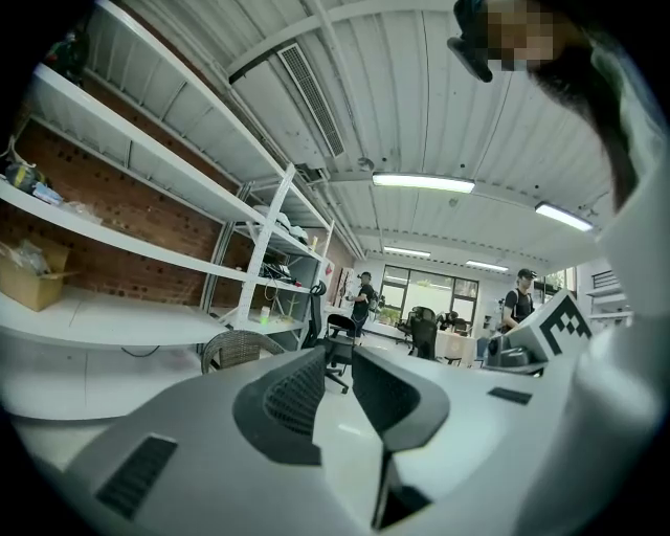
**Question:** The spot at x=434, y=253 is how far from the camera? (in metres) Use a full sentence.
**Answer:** The distance between the lens and the spot at x=434, y=253 is 4.39 m.

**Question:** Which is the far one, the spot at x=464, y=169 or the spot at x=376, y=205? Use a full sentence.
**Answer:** Of the spot at x=464, y=169 and the spot at x=376, y=205, the camera is farther from the spot at x=376, y=205.

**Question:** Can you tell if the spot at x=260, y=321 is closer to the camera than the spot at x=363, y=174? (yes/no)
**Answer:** Yes

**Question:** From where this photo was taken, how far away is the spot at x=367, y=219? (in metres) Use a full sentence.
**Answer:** From the lens, the spot at x=367, y=219 is about 3.52 m away.

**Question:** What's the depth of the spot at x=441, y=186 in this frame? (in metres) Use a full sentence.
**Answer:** Looking through the camera, the spot at x=441, y=186 is about 1.46 m away.

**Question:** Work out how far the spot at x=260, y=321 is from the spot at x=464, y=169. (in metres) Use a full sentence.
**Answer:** The Euclidean distance from the spot at x=260, y=321 to the spot at x=464, y=169 measures 2.92 m.

